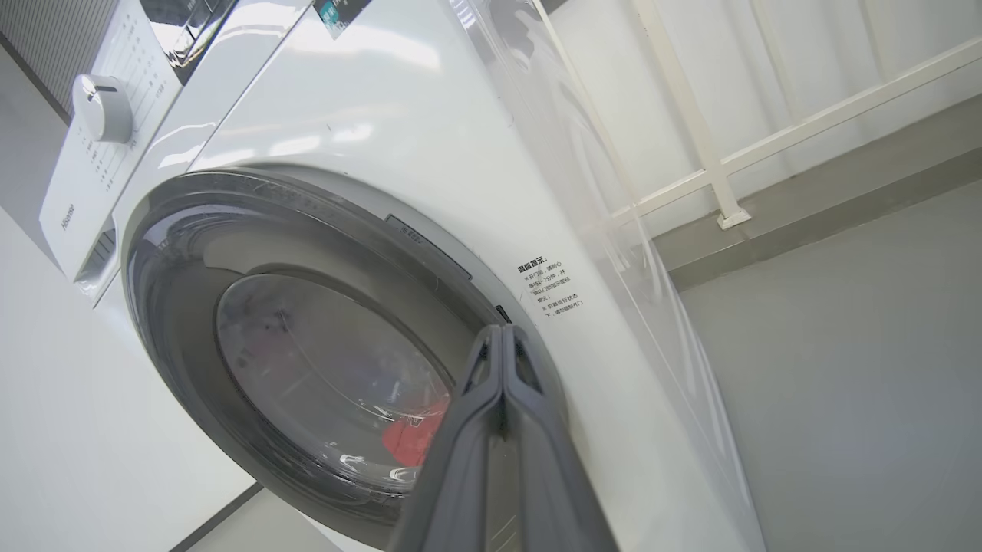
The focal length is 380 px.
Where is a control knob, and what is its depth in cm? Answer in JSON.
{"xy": [103, 107], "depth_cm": 29.9}
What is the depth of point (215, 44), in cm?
25.9
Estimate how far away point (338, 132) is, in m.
0.261
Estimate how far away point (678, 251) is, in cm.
112.8
